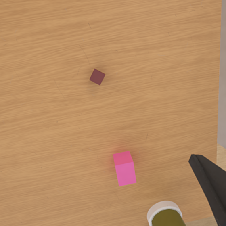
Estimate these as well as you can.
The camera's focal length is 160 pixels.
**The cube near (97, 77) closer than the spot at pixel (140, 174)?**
Yes

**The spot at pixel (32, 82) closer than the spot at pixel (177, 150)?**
Yes

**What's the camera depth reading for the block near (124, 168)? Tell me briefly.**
The block near (124, 168) sits 0.330 meters from the camera.

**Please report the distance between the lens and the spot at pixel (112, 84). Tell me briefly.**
The depth of the spot at pixel (112, 84) is 0.318 meters.

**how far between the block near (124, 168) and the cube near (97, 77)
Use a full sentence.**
The actual distance between the block near (124, 168) and the cube near (97, 77) is close to 0.189 meters.

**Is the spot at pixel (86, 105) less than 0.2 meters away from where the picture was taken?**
No

